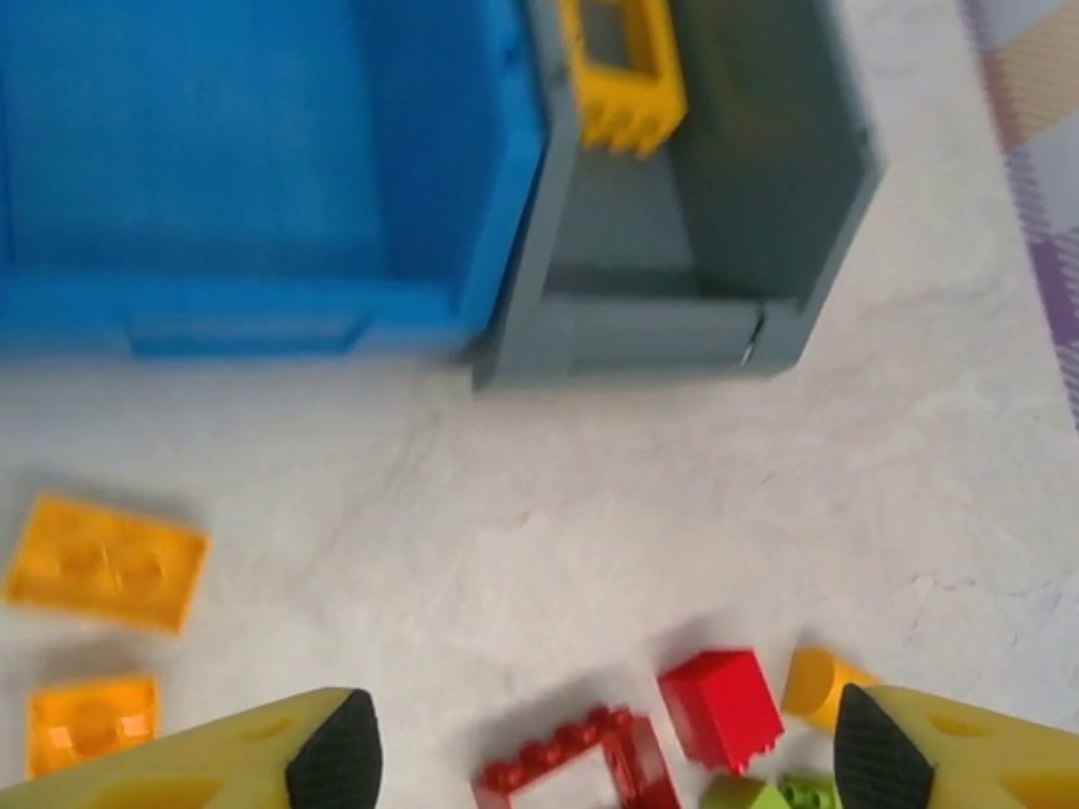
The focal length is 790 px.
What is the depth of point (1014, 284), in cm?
56.4
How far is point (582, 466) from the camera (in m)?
0.344
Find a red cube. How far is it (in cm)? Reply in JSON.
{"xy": [724, 714], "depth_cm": 31.4}
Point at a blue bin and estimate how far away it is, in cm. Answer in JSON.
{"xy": [244, 150], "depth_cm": 29.8}
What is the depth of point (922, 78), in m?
0.568
